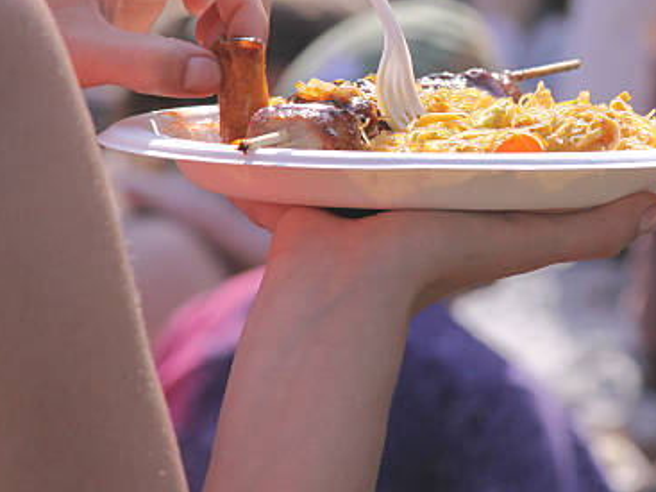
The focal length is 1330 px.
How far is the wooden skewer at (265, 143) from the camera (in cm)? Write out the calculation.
Opposite edges: (235, 148), (289, 137)
Actual size ~ 4.4 cm
Apparent size = sqrt((289 - 235)**2 + (148 - 137)**2) = 55 px
Distance from the camera = focal length * actual size / apparent size = 1330 * 4.4 / 55 = 106.4 cm
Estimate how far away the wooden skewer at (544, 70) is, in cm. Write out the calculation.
Opposite edges: (508, 77), (581, 63)
Actual size ~ 8.0 cm
Apparent size = sqrt((581 - 508)**2 + (77 - 63)**2) = 74 px
Distance from the camera = focal length * actual size / apparent size = 1330 * 8.0 / 74 = 143.8 cm
